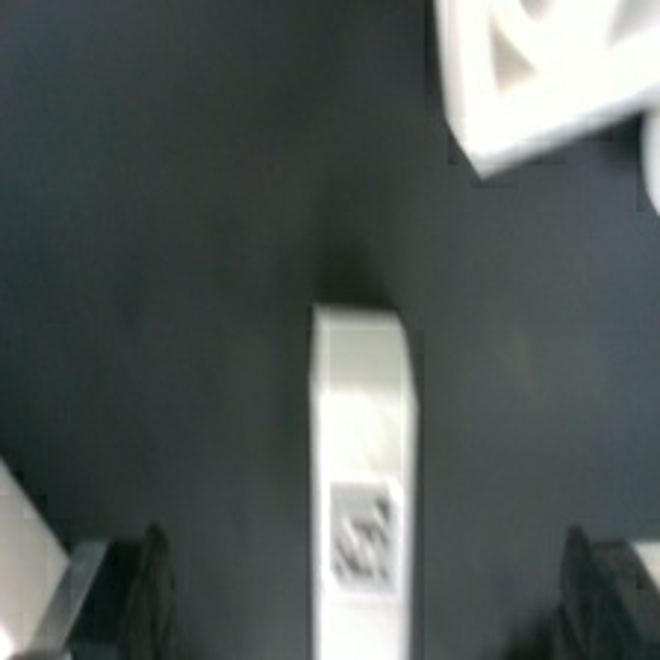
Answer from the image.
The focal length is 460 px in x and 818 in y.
Tell me the distance from the viewpoint to the surface at x=640, y=178. Give it in cm. 15.7 cm, roughly.
Please give distance of the surface at x=443, y=396 from the surface at x=66, y=260. Give it in cm. ~14.0 cm
depth from camera for the surface at x=66, y=260
Give it in cm. 16.7 cm or so.
depth of the surface at x=614, y=260
Give it in cm. I'd estimate 16.4 cm.
